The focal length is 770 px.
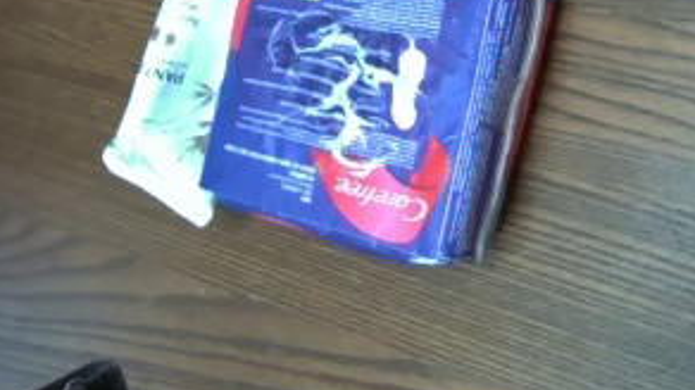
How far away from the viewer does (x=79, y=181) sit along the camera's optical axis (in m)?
0.474

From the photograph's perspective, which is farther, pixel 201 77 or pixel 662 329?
pixel 201 77

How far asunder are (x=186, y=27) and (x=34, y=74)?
180 mm

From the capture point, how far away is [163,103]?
36.7cm

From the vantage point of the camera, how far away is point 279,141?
1.045 feet

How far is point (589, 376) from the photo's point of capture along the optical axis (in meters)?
0.304

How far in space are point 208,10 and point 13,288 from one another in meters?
0.238

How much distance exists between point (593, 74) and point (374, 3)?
0.308ft

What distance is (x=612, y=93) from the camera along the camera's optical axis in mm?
299

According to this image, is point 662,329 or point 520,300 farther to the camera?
point 520,300

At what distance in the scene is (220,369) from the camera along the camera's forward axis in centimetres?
41.2

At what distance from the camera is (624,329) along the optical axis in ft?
0.969

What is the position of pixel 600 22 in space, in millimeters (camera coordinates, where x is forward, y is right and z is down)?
(302, 104, -71)

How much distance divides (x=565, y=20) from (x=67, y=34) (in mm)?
306

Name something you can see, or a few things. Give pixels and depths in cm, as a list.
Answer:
- blue packet (372, 89): 29.3 cm

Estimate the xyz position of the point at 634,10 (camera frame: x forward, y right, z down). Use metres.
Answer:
(0.294, 0.116, -0.075)

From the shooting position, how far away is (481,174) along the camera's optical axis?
283mm

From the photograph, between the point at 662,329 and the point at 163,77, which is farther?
the point at 163,77
